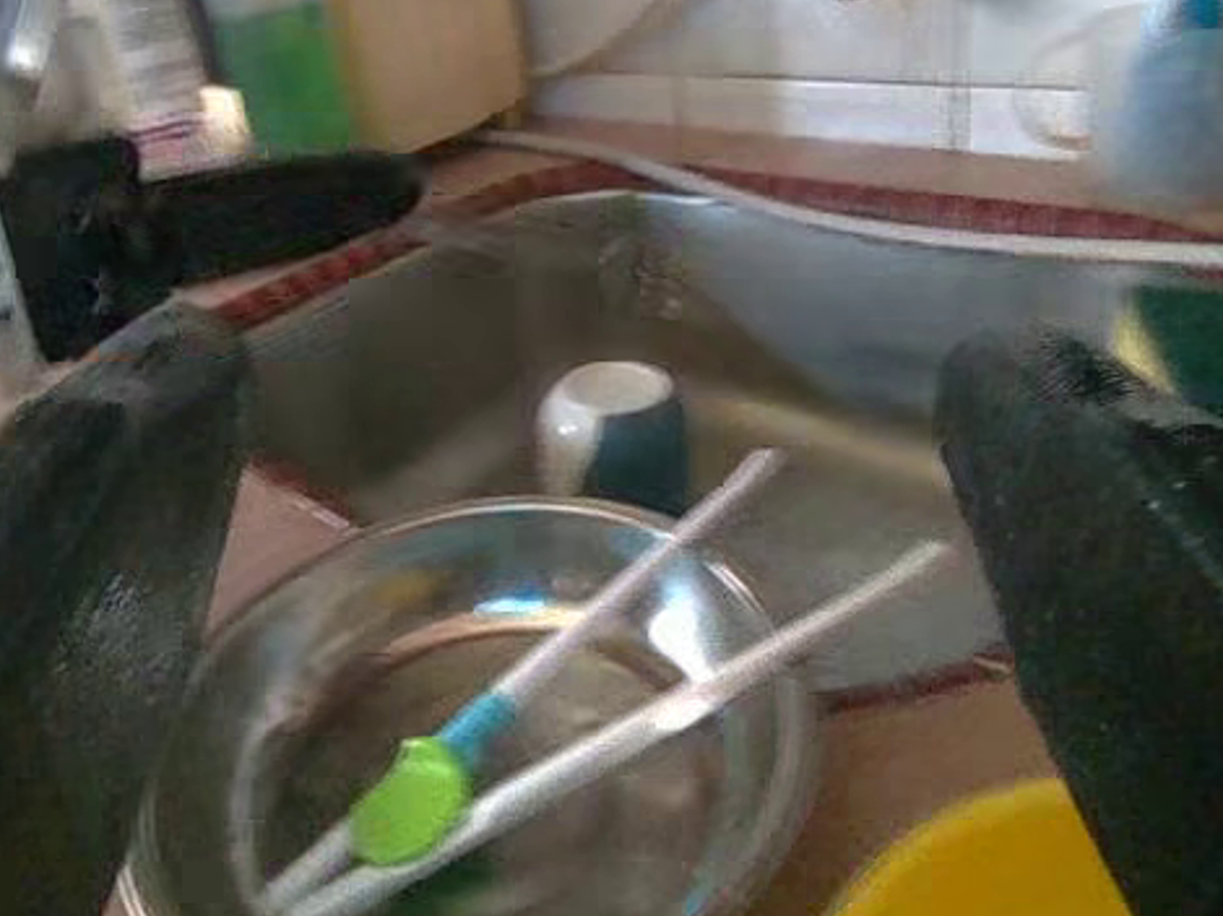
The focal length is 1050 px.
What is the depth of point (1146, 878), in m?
0.070
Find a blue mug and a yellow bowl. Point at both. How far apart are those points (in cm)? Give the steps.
Blue mug: pixel (610, 422), depth: about 50.7 cm
Yellow bowl: pixel (974, 852), depth: about 13.1 cm
Offset across the image: about 1.7 cm
Depth offset = 50.7 - 13.1 = 37.6 cm
Total distance = sqrt(offset across the image^2 + depth offset^2) = sqrt(1.7^2 + 37.6^2) = 37.6 cm
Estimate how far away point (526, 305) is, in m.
0.657
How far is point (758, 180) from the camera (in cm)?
59.0
